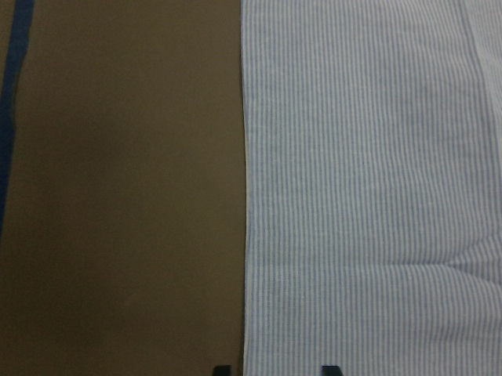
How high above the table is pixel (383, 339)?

0.0 cm

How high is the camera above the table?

18.0 cm

